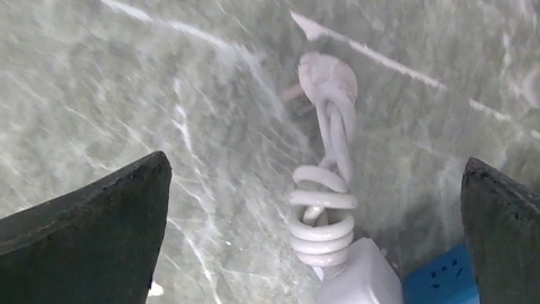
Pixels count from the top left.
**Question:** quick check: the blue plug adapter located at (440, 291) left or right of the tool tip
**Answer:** That's right.

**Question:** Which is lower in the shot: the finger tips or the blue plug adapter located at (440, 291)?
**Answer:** The blue plug adapter located at (440, 291) is lower in the shot.

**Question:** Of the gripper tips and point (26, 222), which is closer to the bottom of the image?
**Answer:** Point (26, 222) is nearer the bottom of the image than the gripper tips.

